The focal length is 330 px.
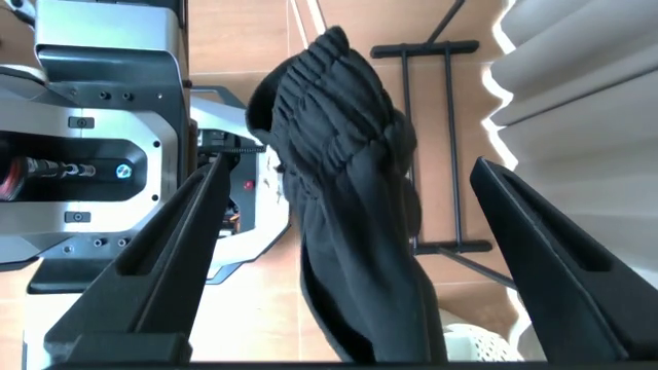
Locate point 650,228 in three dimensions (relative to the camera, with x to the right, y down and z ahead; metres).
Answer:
(0.734, 0.100, 0.738)

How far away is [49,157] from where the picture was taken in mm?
373

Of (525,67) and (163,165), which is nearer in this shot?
(163,165)

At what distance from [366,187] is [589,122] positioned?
99.5cm

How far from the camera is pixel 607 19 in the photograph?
2.537ft

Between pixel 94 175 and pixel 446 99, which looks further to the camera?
pixel 446 99

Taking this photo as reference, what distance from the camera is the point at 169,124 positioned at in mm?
397

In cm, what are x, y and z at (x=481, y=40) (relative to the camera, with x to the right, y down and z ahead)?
(60.1, -56.8, 127.9)

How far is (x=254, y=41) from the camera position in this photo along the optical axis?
120.3cm

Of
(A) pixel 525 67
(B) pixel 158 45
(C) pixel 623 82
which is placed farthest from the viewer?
(A) pixel 525 67

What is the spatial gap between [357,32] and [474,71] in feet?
1.581

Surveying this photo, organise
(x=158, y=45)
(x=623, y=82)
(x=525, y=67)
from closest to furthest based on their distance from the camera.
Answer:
(x=158, y=45) < (x=623, y=82) < (x=525, y=67)

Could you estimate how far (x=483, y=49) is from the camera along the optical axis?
4.198 feet

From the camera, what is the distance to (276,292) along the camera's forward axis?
4.070 ft

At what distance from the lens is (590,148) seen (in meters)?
0.887

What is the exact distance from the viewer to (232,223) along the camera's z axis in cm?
101.5

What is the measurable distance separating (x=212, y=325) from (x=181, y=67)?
43.59 inches

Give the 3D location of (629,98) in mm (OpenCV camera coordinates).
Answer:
(688, -199, 740)

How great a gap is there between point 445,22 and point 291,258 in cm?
102.8

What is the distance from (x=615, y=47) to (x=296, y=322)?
1.248 m

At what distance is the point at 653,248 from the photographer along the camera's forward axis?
0.730m

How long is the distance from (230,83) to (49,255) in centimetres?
93.9
